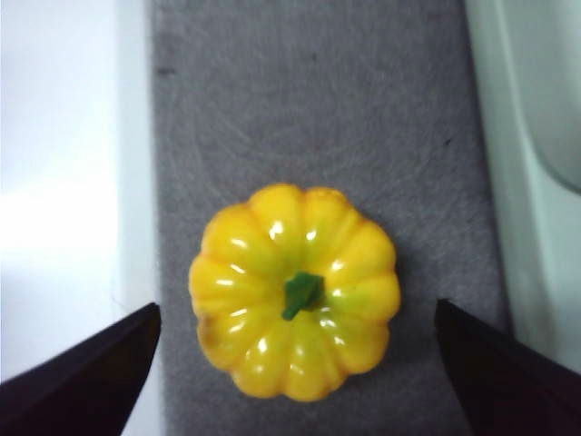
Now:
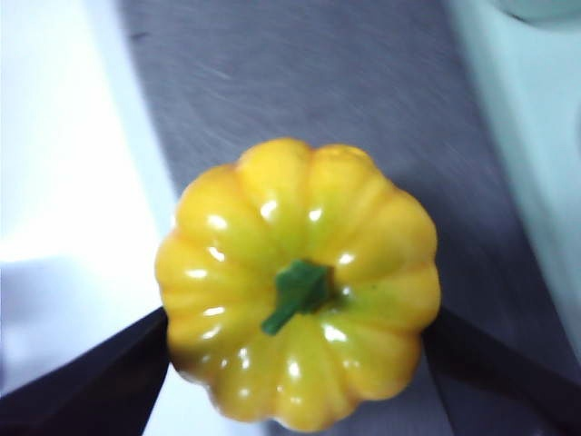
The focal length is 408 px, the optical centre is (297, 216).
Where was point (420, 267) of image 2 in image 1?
moved
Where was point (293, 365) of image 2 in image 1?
moved
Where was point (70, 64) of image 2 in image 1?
[79, 75]
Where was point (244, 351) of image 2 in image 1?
moved
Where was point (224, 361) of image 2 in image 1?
moved
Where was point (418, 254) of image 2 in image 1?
moved
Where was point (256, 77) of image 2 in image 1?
[274, 148]
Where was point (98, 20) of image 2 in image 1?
[125, 40]
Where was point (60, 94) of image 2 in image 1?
[58, 103]
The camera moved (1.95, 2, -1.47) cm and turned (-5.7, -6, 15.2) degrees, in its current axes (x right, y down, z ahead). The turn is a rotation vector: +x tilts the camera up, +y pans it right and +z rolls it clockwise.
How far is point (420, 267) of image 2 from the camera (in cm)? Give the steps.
Match in image 1: it moved, so can't triangulate
Estimated depth ≈ 10.0 cm
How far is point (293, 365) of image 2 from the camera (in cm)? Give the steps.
Match in image 1: it moved, so can't triangulate
Estimated depth ≈ 9.6 cm
